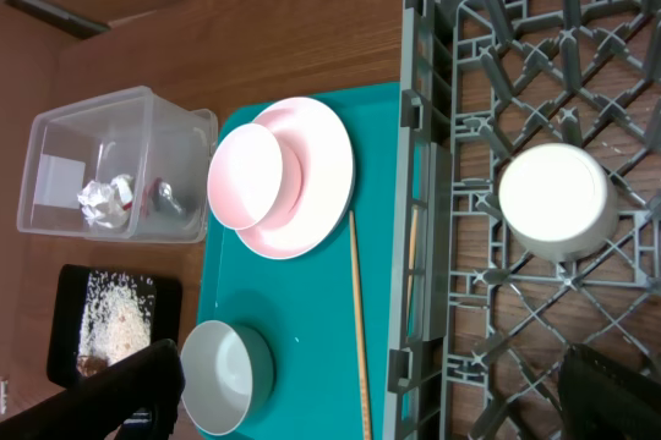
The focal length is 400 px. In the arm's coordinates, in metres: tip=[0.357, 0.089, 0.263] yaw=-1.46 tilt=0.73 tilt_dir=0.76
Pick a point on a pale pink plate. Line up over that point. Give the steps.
Pale pink plate: pixel (305, 126)
Spot straight below the gripper: (521, 300)
Error right in the picture: about -0.228 m
Error up in the picture: about 0.186 m
Picture right, in the arm's axes = (cos(yaw), sin(yaw)) = (cos(-1.46), sin(-1.46)) = (0.111, -0.994)
Picture up, in the arm's axes = (-sin(yaw), cos(yaw)) = (0.994, 0.111)
Move = error right * picture right + error up * picture up = -0.228 * (0.111, -0.994) + 0.186 * (0.994, 0.111) = (0.160, 0.247) m
Goal = tip + move = (0.357, 0.089) + (0.160, 0.247) = (0.517, 0.336) m
Length of the move = sqrt(0.160^2 + 0.247^2) = 0.294 m
Lined up to begin with (within 0.02 m)? 0.294 >= 0.02, so no
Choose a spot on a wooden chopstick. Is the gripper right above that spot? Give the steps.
Wooden chopstick: pixel (354, 246)
Spot straight below the gripper: (521, 300)
Error right in the picture: about -0.163 m
Error up in the picture: about 0.047 m
Picture right, in the arm's axes = (cos(yaw), sin(yaw)) = (cos(-1.46), sin(-1.46)) = (0.111, -0.994)
Picture up, in the arm's axes = (-sin(yaw), cos(yaw)) = (0.994, 0.111)
Move = error right * picture right + error up * picture up = -0.163 * (0.111, -0.994) + 0.047 * (0.994, 0.111) = (0.029, 0.167) m
Goal = tip + move = (0.357, 0.089) + (0.029, 0.167) = (0.386, 0.256) m
Length of the move = sqrt(0.029^2 + 0.167^2) = 0.169 m
Lined up (within 0.02 m)? 0.169 >= 0.02, so no
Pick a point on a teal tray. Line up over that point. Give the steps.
Teal tray: pixel (287, 297)
Spot straight below the gripper: (521, 300)
Error right in the picture: about -0.255 m
Error up in the picture: about -0.009 m
Picture right, in the arm's axes = (cos(yaw), sin(yaw)) = (cos(-1.46), sin(-1.46)) = (0.111, -0.994)
Picture up, in the arm's axes = (-sin(yaw), cos(yaw)) = (0.994, 0.111)
Move = error right * picture right + error up * picture up = -0.255 * (0.111, -0.994) + (-0.009) * (0.994, 0.111) = (-0.037, 0.252) m
Goal = tip + move = (0.357, 0.089) + (-0.037, 0.252) = (0.320, 0.341) m
Length of the move = sqrt((-0.037)^2 + 0.252^2) = 0.255 m
Lined up to begin with (within 0.02 m)? 0.255 >= 0.02, so no
